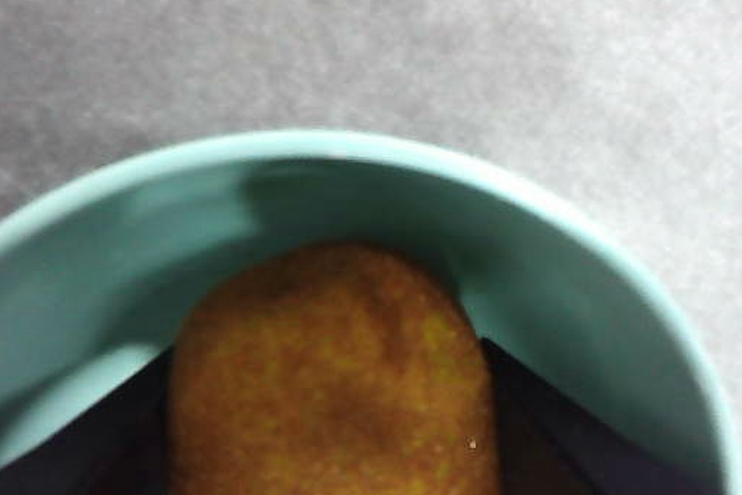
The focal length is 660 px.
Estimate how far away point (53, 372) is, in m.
0.12
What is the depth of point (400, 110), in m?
0.13
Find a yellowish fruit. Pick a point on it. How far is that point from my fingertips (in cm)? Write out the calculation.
Where the fingertips would meet: at (340, 361), depth ≈ 12.3 cm
Yellowish fruit: at (335, 415), depth ≈ 8.9 cm
Ahead = object depth − fingertip depth = 8.9 − 12.3 = -3.4 cm
Right of the fingertips ≈ -0.1 cm
Down from the fingertips ≈ -0.1 cm
Distance = √(ahead² + right² + down²) = √((-3.4)² + (-0.1)² + (-0.1)²) = 3.4 cm
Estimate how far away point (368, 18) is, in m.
0.13
